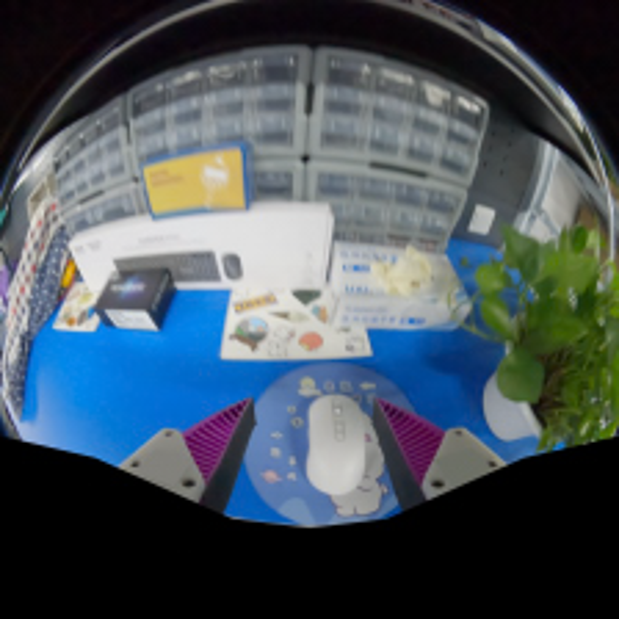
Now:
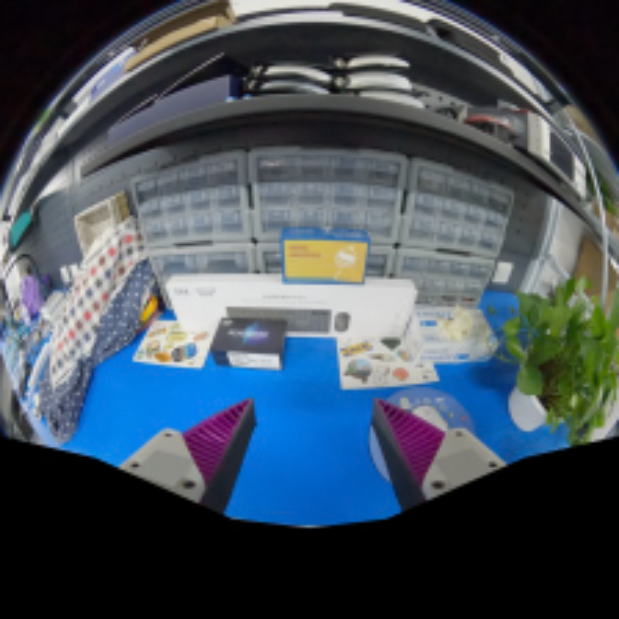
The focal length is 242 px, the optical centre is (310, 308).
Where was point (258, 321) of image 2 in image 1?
[140, 273]
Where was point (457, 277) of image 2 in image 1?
[409, 208]
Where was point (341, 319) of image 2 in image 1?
[231, 262]
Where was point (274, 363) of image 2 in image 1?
[148, 322]
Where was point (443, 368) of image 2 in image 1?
[379, 337]
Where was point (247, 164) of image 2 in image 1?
[126, 103]
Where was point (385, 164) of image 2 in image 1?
[276, 58]
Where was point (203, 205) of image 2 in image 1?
[96, 157]
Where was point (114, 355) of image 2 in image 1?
[44, 325]
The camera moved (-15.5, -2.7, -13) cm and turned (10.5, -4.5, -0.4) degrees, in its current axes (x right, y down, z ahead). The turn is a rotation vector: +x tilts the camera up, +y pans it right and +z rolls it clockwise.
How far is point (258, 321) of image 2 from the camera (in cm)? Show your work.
Same point in image 1: (140, 273)
Lens distortion: too large to triangulate
Depth ≈ 49.2 cm
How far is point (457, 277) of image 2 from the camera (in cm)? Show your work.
Same point in image 1: (409, 208)
Lens distortion: too large to triangulate
Depth ≈ 49.5 cm
